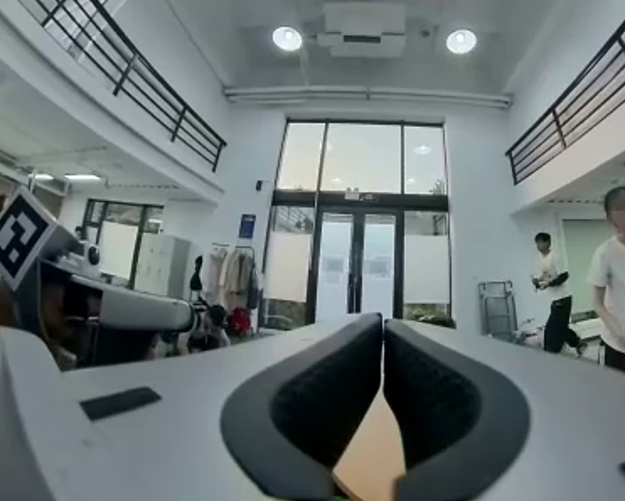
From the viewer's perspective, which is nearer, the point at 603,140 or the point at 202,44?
the point at 603,140

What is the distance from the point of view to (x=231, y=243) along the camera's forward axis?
4.696m

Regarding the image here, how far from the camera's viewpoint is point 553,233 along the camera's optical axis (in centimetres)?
327.1

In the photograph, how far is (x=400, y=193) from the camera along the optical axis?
429.6 cm

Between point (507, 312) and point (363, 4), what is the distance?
5.388m

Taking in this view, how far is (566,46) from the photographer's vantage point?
5.027 ft

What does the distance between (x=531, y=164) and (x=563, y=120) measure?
0.996 metres

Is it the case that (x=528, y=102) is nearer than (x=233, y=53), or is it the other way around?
(x=528, y=102)

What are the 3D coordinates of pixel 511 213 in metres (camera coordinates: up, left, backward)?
(0.514, -3.360, -3.460)

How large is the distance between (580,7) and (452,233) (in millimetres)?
3962

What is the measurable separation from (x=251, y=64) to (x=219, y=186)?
2827 mm

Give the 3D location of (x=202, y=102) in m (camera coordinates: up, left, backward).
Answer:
(2.554, 2.138, -4.192)

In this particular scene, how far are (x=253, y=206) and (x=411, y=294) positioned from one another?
3176 mm

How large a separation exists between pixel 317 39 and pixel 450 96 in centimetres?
265.1

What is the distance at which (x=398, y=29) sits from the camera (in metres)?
2.871

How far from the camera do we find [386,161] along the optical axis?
4.423 m

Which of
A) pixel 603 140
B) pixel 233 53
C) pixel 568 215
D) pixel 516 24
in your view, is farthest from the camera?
pixel 233 53

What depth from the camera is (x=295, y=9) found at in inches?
134.95

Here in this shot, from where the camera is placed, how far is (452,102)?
12.373 ft

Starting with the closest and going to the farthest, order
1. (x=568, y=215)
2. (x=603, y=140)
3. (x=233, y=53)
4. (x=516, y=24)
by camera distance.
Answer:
(x=603, y=140), (x=516, y=24), (x=568, y=215), (x=233, y=53)

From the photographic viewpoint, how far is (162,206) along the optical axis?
539.9 cm

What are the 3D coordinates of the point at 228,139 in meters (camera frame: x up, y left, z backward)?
(2.174, 1.808, -4.979)

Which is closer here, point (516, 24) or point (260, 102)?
point (516, 24)
